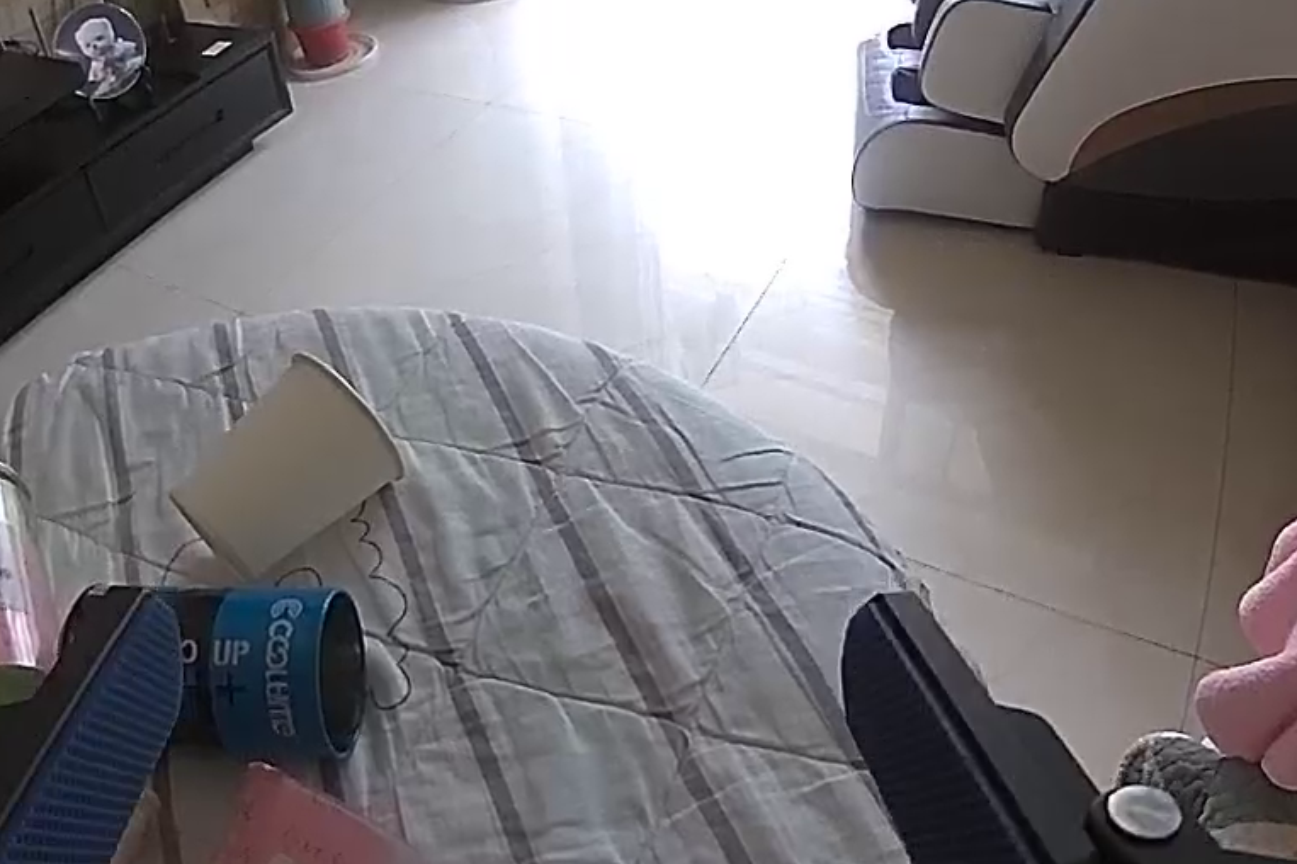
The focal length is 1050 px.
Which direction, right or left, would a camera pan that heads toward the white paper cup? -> left
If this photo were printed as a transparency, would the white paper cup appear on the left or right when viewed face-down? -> right
